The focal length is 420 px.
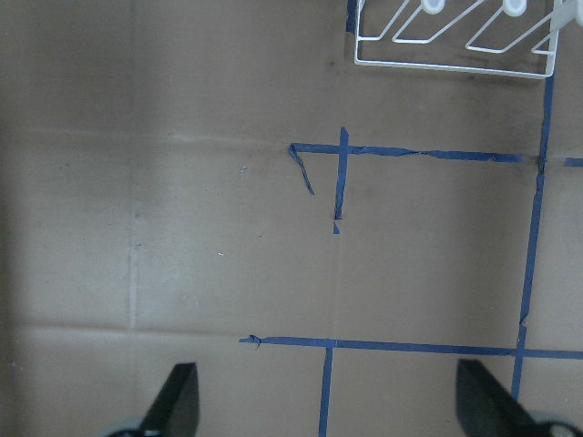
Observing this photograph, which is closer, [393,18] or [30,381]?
[393,18]

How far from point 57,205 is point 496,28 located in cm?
56.0

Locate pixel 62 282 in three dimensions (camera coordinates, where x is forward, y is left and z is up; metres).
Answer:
(0.524, 0.286, -0.080)

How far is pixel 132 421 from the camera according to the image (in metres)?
0.543

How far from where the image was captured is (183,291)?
525mm

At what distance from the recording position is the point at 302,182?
1.674 feet

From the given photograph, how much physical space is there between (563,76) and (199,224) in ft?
1.529

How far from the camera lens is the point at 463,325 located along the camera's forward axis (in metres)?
0.528

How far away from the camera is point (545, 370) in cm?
53.4

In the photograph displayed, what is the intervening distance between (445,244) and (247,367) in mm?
291

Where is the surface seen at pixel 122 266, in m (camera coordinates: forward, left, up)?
(0.521, 0.210, -0.059)

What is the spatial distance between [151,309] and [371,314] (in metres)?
0.273

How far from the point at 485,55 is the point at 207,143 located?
1.124 ft

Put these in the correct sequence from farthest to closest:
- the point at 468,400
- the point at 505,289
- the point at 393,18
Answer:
the point at 505,289, the point at 393,18, the point at 468,400

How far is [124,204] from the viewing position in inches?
20.20

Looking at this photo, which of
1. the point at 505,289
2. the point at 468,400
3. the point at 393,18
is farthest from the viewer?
the point at 505,289

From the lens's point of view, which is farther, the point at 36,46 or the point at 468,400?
the point at 36,46

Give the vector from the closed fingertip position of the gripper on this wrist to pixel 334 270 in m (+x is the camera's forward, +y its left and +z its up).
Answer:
(0.361, -0.039, -0.007)

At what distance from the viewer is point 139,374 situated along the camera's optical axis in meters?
0.536

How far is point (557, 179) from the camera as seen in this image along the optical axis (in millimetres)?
509

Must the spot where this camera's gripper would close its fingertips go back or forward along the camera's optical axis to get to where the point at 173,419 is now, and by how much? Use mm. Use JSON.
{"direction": "back", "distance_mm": 43}

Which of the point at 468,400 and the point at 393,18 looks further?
the point at 393,18

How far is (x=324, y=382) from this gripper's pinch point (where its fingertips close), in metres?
0.407

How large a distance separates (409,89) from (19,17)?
0.463 meters

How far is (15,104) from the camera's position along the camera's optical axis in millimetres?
500

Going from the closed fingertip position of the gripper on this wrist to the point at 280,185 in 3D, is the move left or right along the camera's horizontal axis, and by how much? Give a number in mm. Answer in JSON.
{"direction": "left", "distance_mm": 28}

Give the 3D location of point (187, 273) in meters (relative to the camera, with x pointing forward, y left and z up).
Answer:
(0.522, 0.131, -0.068)
